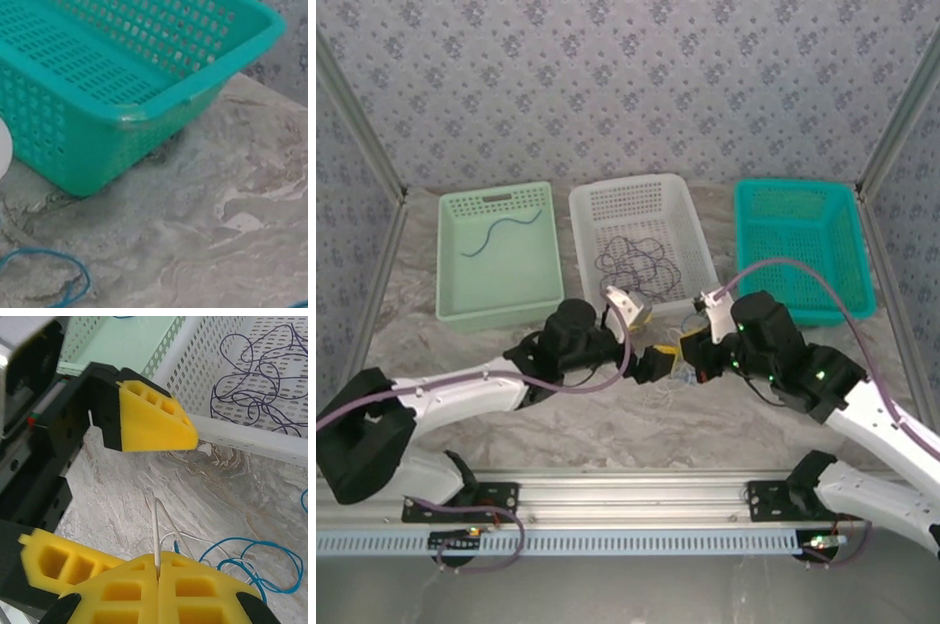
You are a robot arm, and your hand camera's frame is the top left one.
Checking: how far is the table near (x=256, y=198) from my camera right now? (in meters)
0.426 m.

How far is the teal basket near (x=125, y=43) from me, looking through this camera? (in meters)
0.537 m.

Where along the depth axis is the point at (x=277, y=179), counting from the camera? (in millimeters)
456 mm.

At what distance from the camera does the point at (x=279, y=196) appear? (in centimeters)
43.7 cm.

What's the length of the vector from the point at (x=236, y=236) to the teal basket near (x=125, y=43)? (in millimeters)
250 mm.

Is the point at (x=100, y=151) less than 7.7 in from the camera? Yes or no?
No.

